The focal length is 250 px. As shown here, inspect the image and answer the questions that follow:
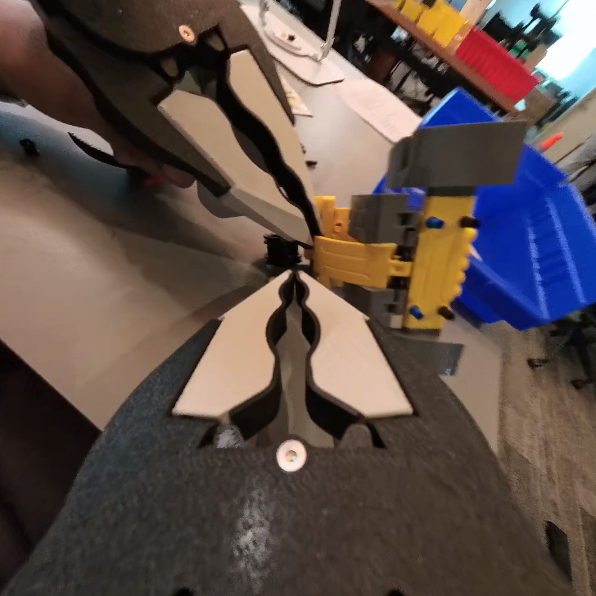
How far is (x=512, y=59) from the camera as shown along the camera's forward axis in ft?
3.761

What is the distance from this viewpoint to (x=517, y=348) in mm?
1581

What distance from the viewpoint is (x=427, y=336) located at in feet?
0.474

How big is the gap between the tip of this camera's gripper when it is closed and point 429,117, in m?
0.199

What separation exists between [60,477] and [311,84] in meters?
0.581

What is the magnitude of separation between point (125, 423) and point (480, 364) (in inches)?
11.45

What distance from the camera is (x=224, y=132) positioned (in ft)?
0.386

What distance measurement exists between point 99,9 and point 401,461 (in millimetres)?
164

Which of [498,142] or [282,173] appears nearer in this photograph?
[498,142]

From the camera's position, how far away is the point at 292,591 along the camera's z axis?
37mm

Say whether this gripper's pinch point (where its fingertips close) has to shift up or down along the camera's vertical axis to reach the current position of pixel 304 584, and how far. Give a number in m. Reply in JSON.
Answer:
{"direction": "down", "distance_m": 0.057}

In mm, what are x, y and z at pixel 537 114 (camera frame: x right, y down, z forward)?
(4587, -3517, 4790)

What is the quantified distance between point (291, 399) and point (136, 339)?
0.321ft

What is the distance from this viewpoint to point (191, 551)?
0.040 m

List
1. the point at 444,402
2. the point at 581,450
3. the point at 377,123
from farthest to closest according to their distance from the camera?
the point at 581,450, the point at 377,123, the point at 444,402

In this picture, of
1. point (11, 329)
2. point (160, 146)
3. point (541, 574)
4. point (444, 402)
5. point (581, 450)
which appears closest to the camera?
point (541, 574)

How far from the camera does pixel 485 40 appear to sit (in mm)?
1155

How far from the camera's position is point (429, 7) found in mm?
332

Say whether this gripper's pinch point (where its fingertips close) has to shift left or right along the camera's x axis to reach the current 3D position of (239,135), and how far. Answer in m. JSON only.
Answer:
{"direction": "left", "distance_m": 0.034}

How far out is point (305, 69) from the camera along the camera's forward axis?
1.449 ft

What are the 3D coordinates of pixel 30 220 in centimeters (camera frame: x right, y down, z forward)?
(-16.1, -4.7, 15.0)

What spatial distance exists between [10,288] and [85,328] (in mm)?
42

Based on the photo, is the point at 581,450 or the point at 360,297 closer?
the point at 360,297

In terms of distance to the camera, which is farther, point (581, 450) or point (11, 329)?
point (581, 450)

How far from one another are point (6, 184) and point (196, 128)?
14.3cm

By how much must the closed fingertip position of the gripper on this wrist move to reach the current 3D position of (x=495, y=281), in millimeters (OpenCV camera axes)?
(183, -1, 79)

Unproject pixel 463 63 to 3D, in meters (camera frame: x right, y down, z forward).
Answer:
(0.798, -1.131, 1.204)
